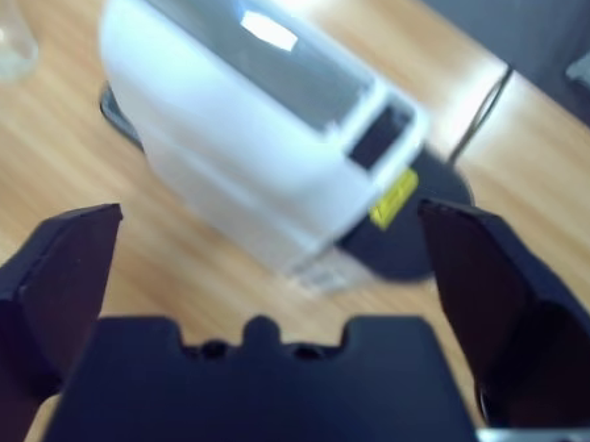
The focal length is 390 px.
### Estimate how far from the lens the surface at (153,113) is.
The surface at (153,113) sits about 0.254 m away.

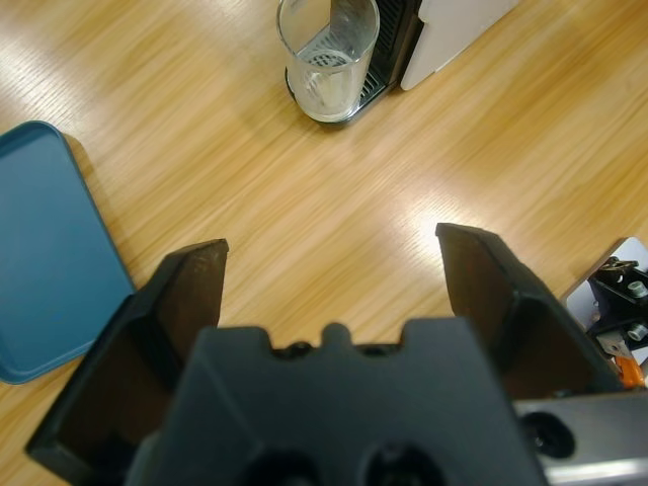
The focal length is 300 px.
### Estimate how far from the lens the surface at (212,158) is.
The surface at (212,158) sits about 0.309 m away.

